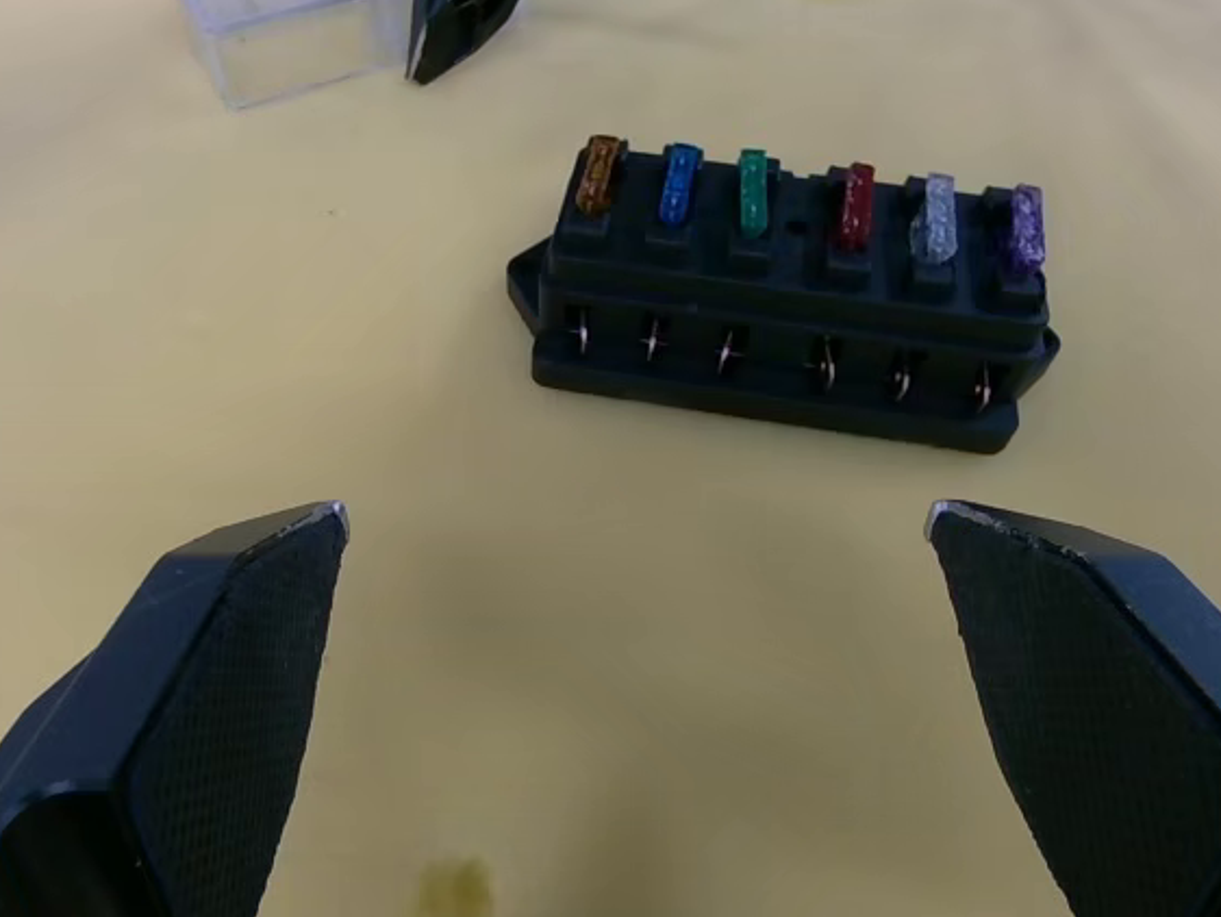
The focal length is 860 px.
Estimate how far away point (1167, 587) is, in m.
0.07
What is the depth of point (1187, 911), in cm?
6.0
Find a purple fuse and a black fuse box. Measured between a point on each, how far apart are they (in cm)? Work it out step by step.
Purple fuse: pixel (1028, 235), depth ~ 15.1 cm
Black fuse box: pixel (778, 324), depth ~ 15.7 cm
Difference across the image ~ 4.7 cm
Depth difference = 15.7 - 15.1 = 0.6 cm
Total distance = sqrt(difference across the image**2 + depth difference**2) = sqrt(4.7**2 + 0.6**2) = 4.7 cm
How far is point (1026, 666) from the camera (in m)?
0.08
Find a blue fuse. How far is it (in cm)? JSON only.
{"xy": [685, 159], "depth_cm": 16.5}
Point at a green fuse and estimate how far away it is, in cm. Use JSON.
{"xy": [754, 159], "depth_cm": 16.3}
